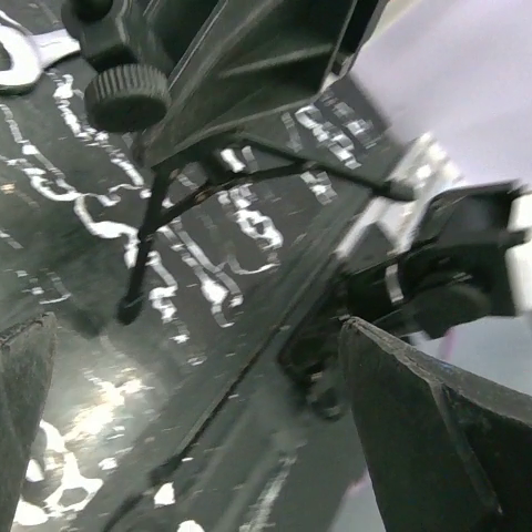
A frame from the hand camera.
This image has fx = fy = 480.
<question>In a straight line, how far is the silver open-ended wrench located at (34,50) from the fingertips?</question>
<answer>26.5 cm</answer>
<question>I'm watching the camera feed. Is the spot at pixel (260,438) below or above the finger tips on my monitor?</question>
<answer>below</answer>
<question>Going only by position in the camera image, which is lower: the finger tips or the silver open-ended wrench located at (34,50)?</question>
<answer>the finger tips</answer>
